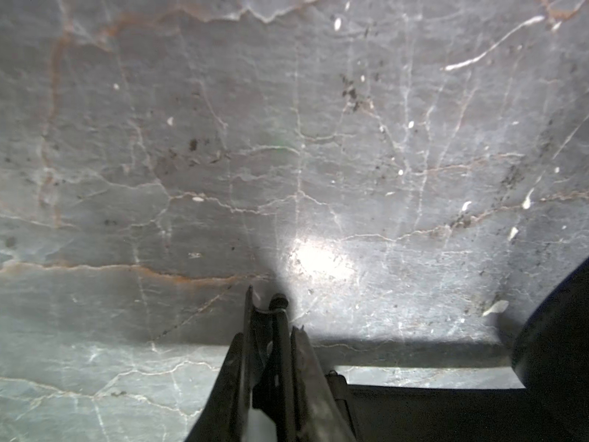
[request] Of pixel (106,181) and pixel (191,415), is the latter farther from the camera? Yes or no?
[reply] Yes.
[request] What is the depth value of pixel (11,197), in inches?
[reply] Approximately 2.4 inches.
[request] How far do you reckon pixel (19,365) is from pixel (386,265), in inches?
[reply] Approximately 5.4 inches.
[request] Estimate the extra distance from the camera to pixel (386,265) compared with pixel (10,189). (Unit: inches)
[reply] Approximately 1.6 inches.
[request] Quick check: how far is pixel (106,181) from pixel (316,179), in inches?
[reply] Approximately 2.5 inches.
